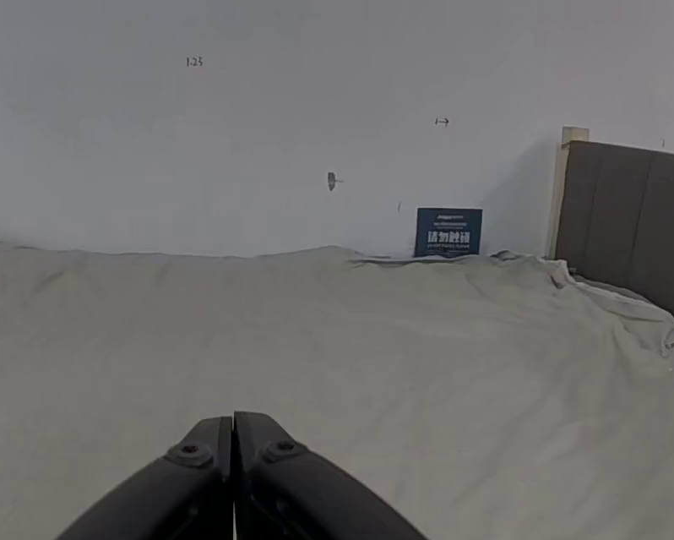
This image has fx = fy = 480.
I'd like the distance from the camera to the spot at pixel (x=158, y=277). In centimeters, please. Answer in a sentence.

In camera coordinates, the spot at pixel (x=158, y=277) has a depth of 92.2 centimeters.

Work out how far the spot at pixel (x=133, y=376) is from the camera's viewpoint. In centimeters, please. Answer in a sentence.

The distance between the lens and the spot at pixel (x=133, y=376) is 56.7 centimeters.

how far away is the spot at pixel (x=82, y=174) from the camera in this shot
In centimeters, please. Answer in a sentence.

The z-distance from the camera to the spot at pixel (x=82, y=174) is 109.0 centimeters.

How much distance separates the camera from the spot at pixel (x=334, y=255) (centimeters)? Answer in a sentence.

From where the picture was taken, the spot at pixel (x=334, y=255) is about 114.2 centimeters away.

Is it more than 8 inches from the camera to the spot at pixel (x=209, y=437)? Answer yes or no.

no

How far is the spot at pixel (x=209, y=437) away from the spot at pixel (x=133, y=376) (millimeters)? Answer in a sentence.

Going straight from the spot at pixel (x=209, y=437) to the spot at pixel (x=133, y=376) covers 532 millimeters.

